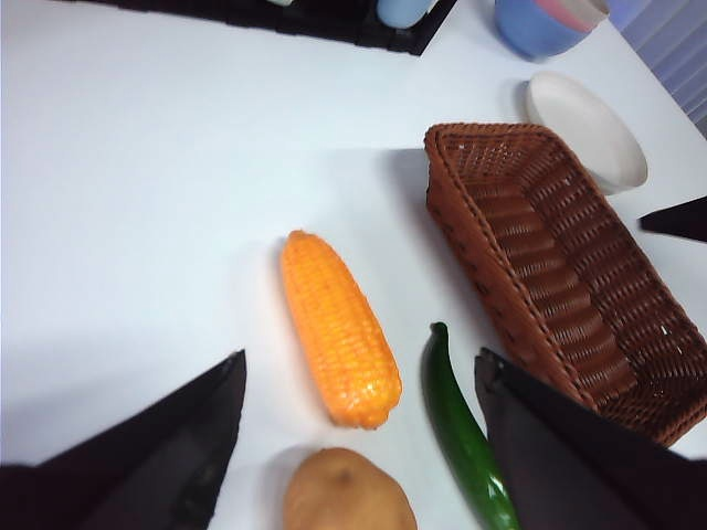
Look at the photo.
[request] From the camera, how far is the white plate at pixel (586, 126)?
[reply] 69.7 cm
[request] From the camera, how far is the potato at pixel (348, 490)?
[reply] 22.8 cm
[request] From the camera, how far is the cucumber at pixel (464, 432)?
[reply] 31.2 cm
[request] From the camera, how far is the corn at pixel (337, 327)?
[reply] 27.9 cm
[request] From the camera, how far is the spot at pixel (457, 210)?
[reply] 36.9 cm
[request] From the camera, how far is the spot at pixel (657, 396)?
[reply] 37.2 cm
